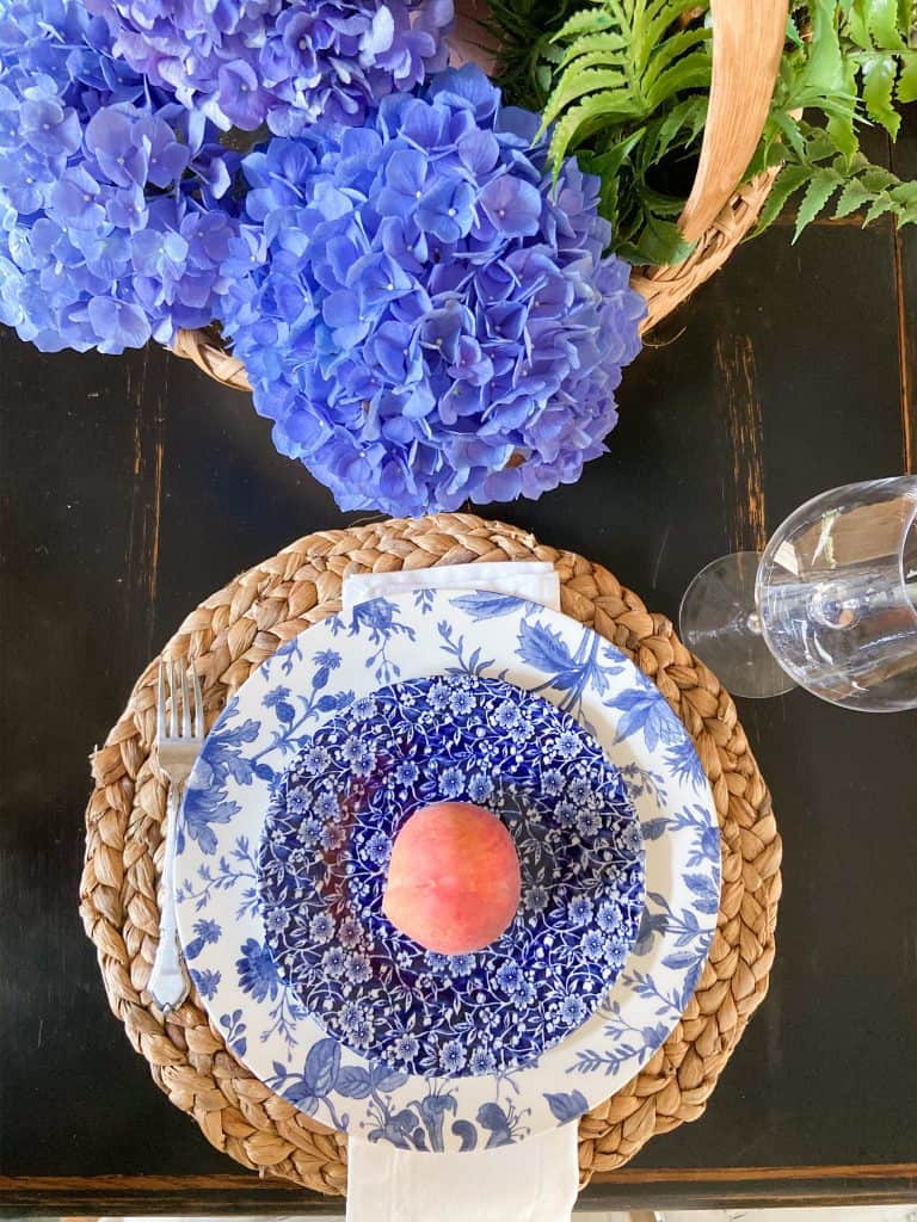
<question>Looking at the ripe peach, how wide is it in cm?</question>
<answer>approx. 6.3 cm</answer>
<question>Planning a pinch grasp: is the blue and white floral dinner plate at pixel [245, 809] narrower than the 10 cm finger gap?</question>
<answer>nope</answer>
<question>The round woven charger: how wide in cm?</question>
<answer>approx. 34.9 cm</answer>
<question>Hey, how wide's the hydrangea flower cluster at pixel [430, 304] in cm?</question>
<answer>approx. 16.2 cm</answer>
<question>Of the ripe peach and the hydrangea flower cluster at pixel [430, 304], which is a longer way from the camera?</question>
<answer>the ripe peach</answer>
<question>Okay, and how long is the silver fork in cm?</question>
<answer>approx. 17.6 cm</answer>
